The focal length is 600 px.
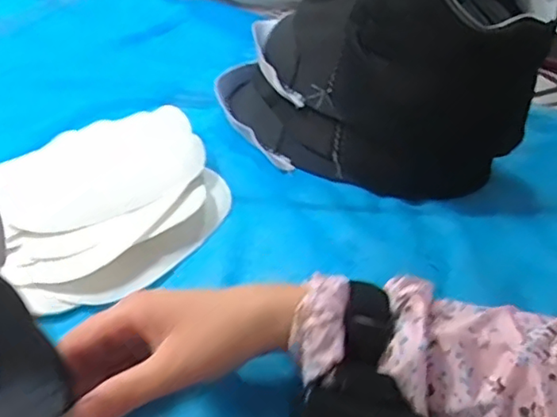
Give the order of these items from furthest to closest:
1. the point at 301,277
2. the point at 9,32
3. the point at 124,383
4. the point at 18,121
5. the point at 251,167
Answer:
the point at 9,32 > the point at 18,121 > the point at 251,167 > the point at 301,277 > the point at 124,383

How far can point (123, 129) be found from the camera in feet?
1.801

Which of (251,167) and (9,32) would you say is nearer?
(251,167)

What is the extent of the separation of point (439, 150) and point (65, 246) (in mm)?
306

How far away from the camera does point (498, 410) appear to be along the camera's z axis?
1.029ft

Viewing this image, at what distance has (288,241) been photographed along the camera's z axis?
47.4 centimetres

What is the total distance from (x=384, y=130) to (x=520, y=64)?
0.122 m

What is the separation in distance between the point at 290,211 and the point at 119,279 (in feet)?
0.492

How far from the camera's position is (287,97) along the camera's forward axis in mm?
532

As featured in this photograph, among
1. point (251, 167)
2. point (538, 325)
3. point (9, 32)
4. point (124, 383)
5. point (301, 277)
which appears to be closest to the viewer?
point (124, 383)

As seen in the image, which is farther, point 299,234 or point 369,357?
point 299,234

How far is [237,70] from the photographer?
599 millimetres

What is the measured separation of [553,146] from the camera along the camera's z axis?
21.51 inches

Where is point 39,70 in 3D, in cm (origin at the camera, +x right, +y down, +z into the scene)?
(-26.2, -15.1, 65.8)

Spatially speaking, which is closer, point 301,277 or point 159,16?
point 301,277

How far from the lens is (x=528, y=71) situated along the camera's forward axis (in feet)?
1.370

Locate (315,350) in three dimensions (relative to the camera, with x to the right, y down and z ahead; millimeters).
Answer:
(20, 78, 324)

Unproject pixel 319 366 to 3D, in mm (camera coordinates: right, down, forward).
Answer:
(22, 86, 323)

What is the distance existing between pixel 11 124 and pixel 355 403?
439 mm

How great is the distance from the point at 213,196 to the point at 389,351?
0.226 metres

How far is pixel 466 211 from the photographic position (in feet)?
1.614

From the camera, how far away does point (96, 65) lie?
67.1cm

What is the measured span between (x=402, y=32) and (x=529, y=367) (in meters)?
0.247
